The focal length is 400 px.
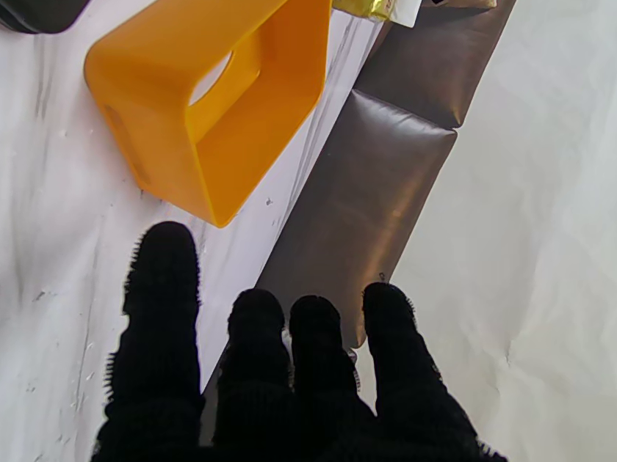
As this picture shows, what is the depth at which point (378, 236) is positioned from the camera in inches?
23.86

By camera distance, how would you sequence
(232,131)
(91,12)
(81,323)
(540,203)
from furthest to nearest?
(540,203), (232,131), (81,323), (91,12)

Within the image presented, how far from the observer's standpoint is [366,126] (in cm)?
65.5

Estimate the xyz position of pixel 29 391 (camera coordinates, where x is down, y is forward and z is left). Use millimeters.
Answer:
(96, 252, 167)

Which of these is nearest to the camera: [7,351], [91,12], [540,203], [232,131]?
[91,12]

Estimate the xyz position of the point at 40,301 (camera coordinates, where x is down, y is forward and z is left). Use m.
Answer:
(0.038, 0.230, 0.147)

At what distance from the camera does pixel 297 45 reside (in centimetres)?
31.4

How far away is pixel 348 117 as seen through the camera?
663 mm

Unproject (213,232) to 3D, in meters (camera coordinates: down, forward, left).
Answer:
(0.001, 0.402, 0.093)

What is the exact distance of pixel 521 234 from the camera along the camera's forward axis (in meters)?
0.576

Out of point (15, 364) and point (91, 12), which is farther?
point (15, 364)

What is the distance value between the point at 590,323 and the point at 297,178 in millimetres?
458

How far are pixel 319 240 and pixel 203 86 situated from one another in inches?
14.39

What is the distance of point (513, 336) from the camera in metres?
0.541

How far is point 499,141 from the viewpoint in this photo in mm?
620

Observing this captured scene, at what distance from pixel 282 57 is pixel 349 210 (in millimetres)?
325

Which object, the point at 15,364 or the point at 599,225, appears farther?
the point at 599,225

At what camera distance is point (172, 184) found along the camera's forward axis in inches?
9.35

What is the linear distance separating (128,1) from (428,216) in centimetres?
49.7

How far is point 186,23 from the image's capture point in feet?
0.654

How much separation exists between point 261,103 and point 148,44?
15.0cm

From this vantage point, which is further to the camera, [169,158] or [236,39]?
[169,158]

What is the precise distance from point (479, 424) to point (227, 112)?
0.494 meters
